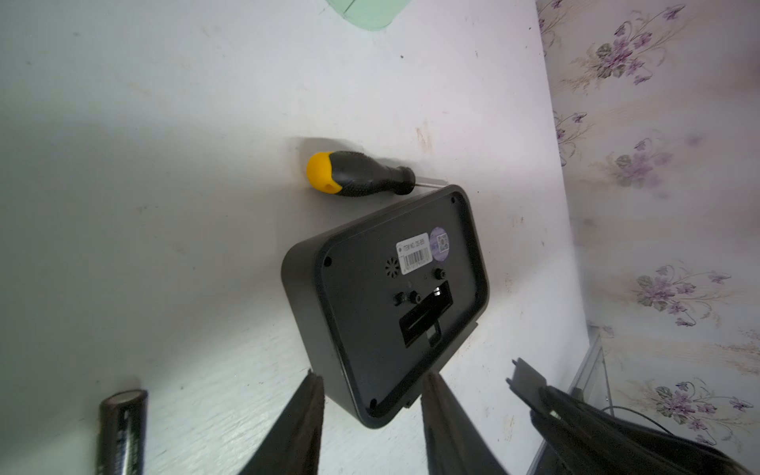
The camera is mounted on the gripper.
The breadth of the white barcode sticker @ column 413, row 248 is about 19 mm.
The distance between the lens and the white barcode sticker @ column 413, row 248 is 173 mm.
